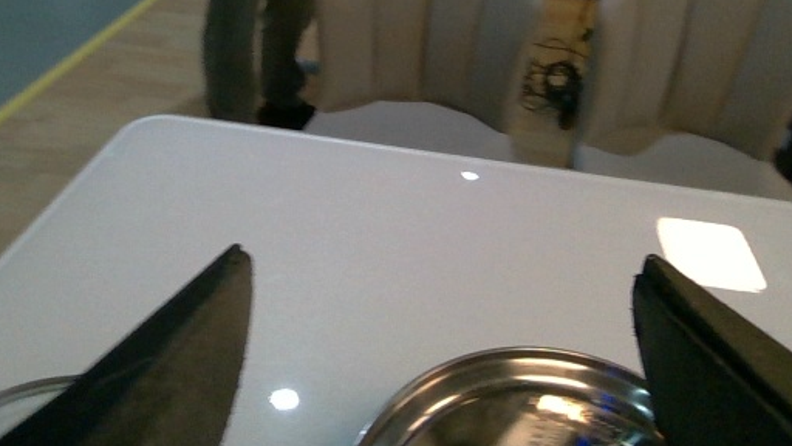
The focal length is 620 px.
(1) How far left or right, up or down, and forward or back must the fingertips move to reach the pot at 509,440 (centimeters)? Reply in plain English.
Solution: 6.4 centimetres right, 25.8 centimetres down and 14.3 centimetres forward, relative to the hand.
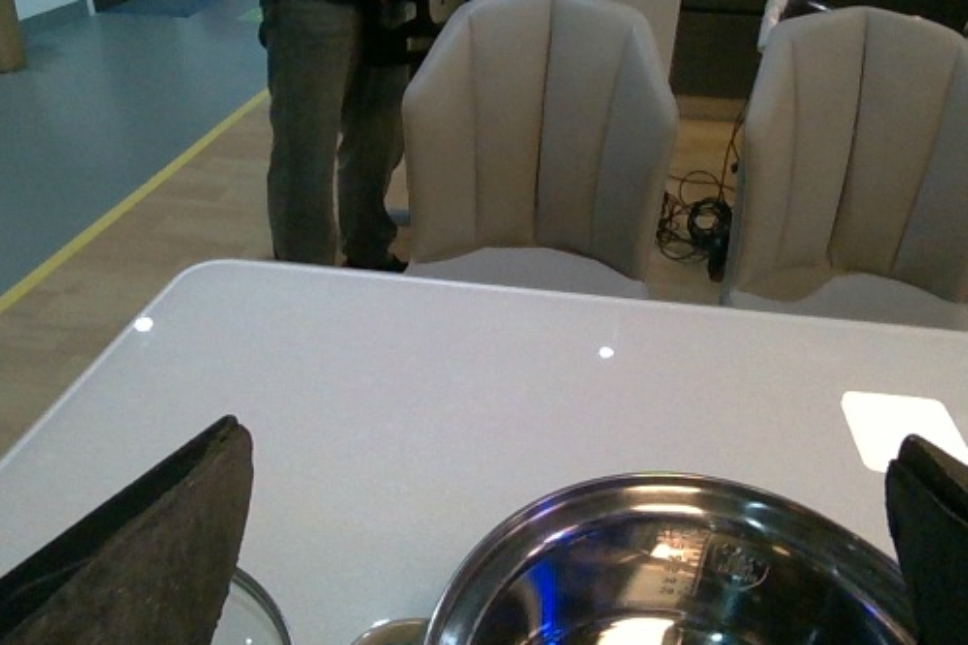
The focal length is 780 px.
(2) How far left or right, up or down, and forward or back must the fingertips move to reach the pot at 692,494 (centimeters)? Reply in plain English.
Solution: 9.0 centimetres right, 21.3 centimetres down and 20.6 centimetres forward, relative to the hand.
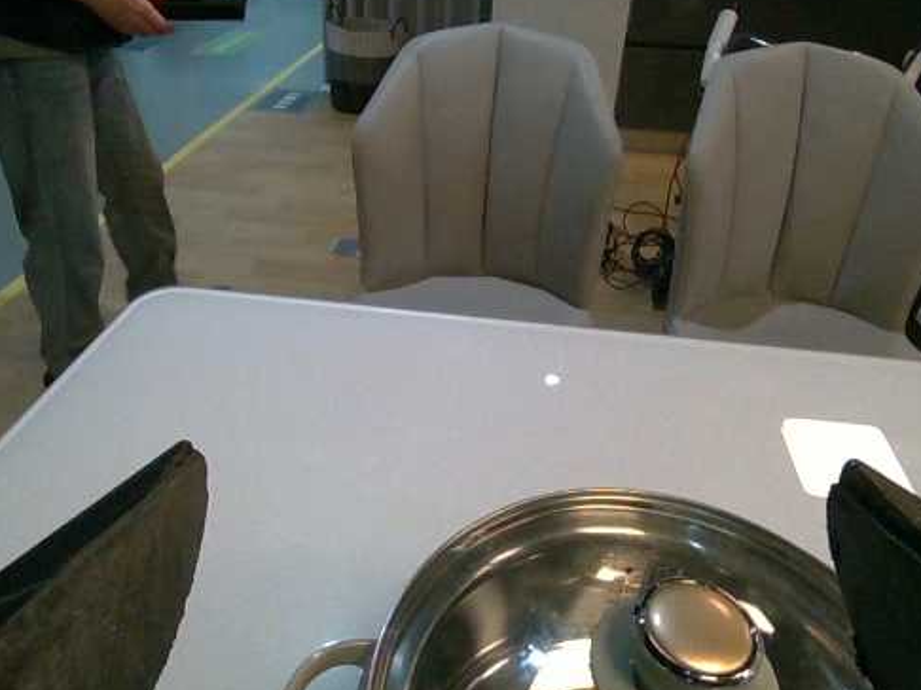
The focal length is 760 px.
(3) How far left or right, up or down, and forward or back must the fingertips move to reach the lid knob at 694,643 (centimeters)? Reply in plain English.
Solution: 7.9 centimetres right, 16.3 centimetres down and 9.5 centimetres forward, relative to the hand.
